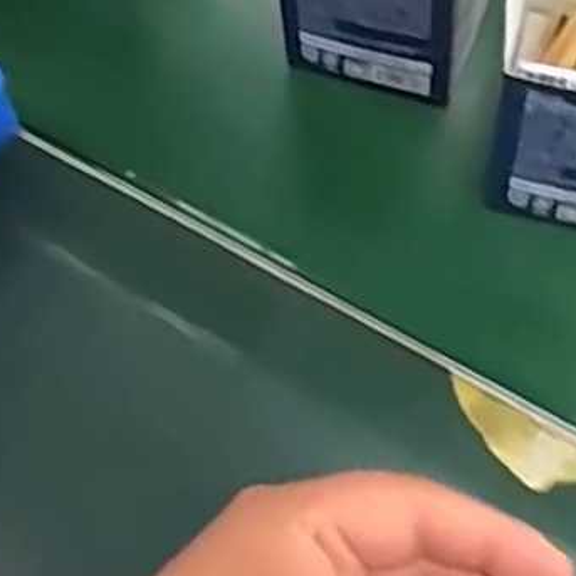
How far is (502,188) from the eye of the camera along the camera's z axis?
0.45m

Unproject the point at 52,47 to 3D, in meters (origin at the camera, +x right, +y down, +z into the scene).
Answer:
(-0.126, -0.129, 0.572)

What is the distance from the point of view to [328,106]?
1.700ft

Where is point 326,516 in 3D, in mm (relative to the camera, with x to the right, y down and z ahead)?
(11, 62, 310)

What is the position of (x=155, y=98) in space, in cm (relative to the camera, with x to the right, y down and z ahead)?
(-7.3, -10.6, 59.2)

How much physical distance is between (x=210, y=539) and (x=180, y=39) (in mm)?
340

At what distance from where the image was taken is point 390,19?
44.3 centimetres

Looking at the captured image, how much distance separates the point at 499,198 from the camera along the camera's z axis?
457 mm

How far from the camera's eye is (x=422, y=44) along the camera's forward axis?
460mm

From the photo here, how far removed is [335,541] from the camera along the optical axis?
30.8cm

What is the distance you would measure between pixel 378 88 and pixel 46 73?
0.635 feet

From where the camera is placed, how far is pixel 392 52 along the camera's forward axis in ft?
1.54

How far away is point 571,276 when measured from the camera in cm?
49.1

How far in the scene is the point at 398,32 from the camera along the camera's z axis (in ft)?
1.47
